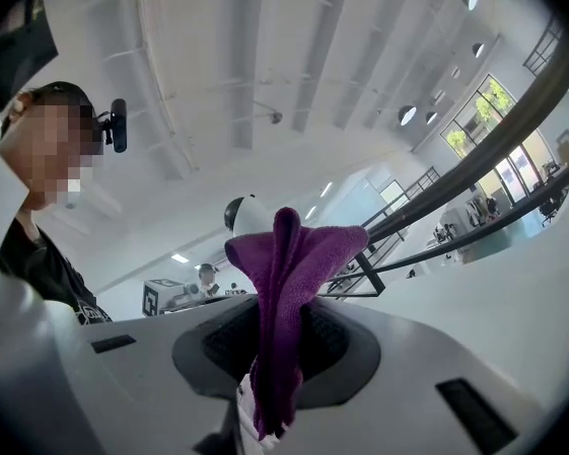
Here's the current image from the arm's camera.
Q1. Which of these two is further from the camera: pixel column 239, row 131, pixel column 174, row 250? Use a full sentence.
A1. Looking at pixel column 239, row 131 and pixel column 174, row 250, the one further back is pixel column 239, row 131.

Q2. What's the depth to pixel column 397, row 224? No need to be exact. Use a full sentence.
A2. Pixel column 397, row 224 is at a depth of 2 ft.

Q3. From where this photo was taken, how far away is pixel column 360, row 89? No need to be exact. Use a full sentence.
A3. From the viewpoint of this photo, pixel column 360, row 89 is 10 ft away.

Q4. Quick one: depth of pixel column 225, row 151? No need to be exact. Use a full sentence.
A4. Pixel column 225, row 151 is at a depth of 9 ft.

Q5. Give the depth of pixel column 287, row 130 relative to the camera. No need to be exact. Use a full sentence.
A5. In this image, the depth of pixel column 287, row 130 is roughly 11 ft.

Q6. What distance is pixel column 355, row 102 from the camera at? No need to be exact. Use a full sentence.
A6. The distance between the lens and pixel column 355, row 102 is 11 ft.

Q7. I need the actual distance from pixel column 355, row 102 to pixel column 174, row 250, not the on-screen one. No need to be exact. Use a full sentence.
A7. As the crow flies, pixel column 355, row 102 to pixel column 174, row 250 is 18 ft.

